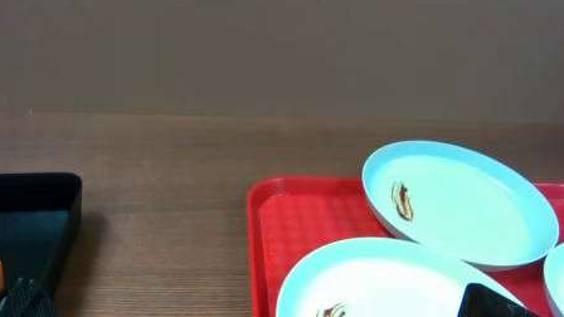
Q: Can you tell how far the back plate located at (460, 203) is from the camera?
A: 42.8cm
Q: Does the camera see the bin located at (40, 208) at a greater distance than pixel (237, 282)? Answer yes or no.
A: yes
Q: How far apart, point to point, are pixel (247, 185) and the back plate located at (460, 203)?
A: 22.0cm
